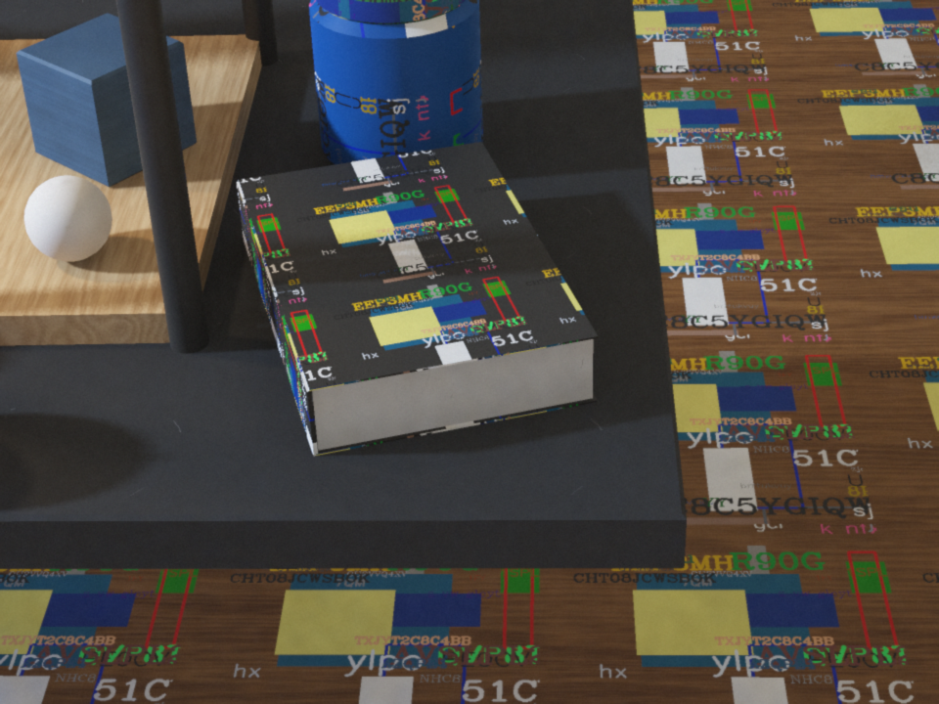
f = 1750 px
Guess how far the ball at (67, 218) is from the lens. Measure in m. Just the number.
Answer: 0.823
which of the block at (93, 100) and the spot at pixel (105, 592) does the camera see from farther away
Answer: spot at pixel (105, 592)
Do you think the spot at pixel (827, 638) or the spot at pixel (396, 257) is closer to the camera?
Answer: spot at pixel (396, 257)
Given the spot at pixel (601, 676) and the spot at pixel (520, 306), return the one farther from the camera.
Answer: spot at pixel (601, 676)
